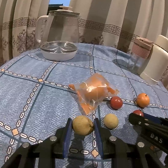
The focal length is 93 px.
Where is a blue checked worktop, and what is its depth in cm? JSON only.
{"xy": [8, 93], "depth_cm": 14.9}
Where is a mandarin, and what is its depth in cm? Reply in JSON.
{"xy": [142, 100], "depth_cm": 20.6}
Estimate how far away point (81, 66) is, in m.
0.306
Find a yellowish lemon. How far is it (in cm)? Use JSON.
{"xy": [82, 125], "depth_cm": 11.0}
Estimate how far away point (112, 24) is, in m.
0.342
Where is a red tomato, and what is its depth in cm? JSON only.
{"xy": [116, 102], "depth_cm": 18.8}
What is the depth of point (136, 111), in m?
0.171
